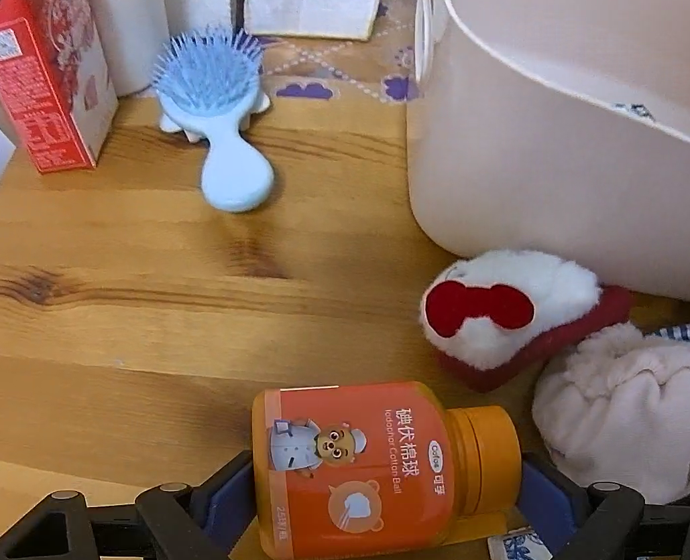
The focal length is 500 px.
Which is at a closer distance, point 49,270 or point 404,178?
point 49,270

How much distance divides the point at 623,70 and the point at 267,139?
238 mm

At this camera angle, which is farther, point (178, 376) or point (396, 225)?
point (396, 225)

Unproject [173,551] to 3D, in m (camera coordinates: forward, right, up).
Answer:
(0.074, -0.031, -0.045)

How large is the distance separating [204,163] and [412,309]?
13.0cm

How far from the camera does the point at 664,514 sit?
7.9 centimetres

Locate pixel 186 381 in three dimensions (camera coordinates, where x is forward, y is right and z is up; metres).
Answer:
(0.195, -0.065, -0.039)

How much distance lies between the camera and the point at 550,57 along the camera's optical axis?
0.981ft

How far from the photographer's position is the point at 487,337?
0.169 m

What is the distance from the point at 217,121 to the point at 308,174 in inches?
2.16

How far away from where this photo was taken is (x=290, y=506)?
116mm

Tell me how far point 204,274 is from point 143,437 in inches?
2.98

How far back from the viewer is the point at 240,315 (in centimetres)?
21.3

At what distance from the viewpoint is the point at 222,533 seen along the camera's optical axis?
10.3cm

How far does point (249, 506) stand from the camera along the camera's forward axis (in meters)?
0.121

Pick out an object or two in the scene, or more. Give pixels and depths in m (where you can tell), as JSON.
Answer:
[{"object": "orange bottle", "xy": [365, 465], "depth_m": 0.120}, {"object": "pink plush", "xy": [627, 418]}]

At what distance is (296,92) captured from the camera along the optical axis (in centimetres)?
28.6
